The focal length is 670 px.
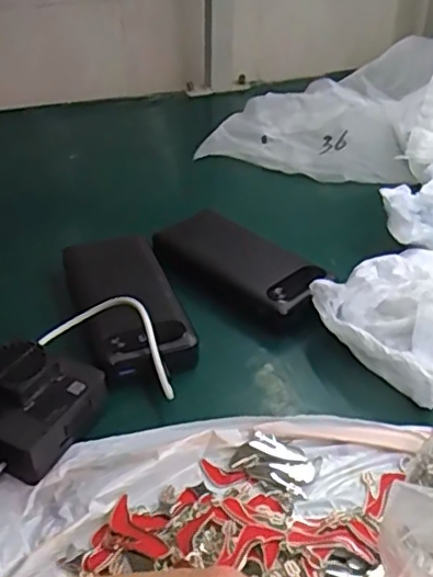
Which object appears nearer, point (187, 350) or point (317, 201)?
point (187, 350)

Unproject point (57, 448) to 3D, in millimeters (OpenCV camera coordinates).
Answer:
(-98, 98, 407)

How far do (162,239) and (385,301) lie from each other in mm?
202

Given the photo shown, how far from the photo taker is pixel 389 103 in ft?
2.465

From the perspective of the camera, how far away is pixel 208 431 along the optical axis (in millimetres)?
421

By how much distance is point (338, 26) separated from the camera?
3.370 ft

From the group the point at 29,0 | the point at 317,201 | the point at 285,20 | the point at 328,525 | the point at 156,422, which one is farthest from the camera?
the point at 285,20

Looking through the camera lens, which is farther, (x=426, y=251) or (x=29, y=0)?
(x=29, y=0)

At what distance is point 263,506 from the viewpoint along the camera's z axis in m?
0.385

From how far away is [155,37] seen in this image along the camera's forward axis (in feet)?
3.329

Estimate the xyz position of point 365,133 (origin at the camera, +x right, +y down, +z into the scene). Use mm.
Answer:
(161, -167, 721)

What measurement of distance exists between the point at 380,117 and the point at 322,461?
0.452m

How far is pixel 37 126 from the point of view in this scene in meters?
0.870

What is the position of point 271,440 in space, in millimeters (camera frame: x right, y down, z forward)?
(35, 97, 422)

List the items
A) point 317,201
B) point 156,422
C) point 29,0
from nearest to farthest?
1. point 156,422
2. point 317,201
3. point 29,0

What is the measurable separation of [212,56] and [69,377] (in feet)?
1.913

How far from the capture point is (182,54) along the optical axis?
1047mm

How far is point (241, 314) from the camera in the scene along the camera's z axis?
0.512 metres

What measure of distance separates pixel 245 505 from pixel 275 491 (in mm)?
21

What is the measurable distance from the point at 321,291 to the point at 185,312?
108mm

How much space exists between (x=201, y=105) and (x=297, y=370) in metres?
0.520

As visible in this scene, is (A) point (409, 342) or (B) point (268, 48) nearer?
(A) point (409, 342)

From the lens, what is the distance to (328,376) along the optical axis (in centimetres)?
47.9
